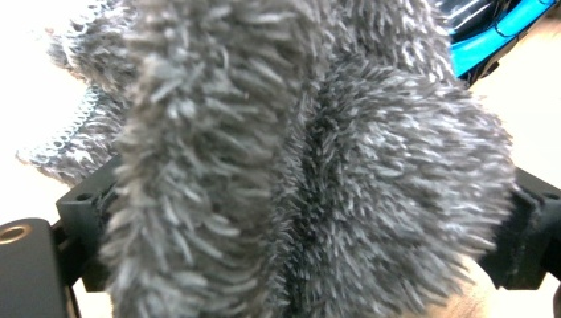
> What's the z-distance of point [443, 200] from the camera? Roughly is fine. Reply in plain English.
I'd say 2 in.
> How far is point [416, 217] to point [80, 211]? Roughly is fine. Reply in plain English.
My estimate is 3 in.
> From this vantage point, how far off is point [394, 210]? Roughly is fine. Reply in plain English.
The depth is 2 in.
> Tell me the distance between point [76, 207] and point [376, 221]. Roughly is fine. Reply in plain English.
Close to 3 in.
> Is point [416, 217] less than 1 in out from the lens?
no
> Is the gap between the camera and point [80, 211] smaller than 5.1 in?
yes
